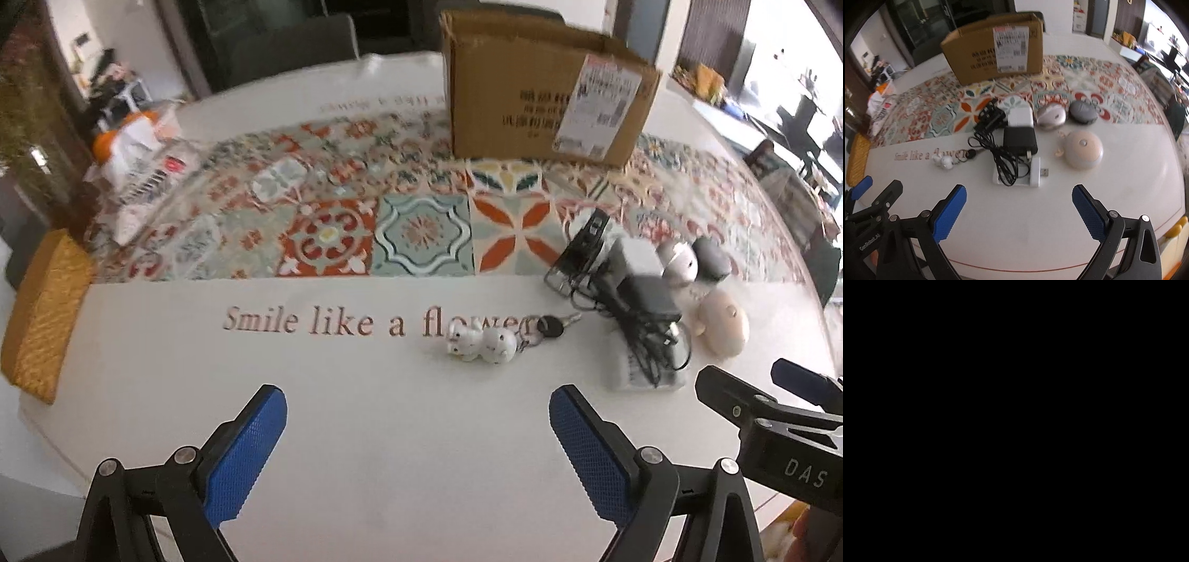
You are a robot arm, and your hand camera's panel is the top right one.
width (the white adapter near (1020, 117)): 4.5 cm.
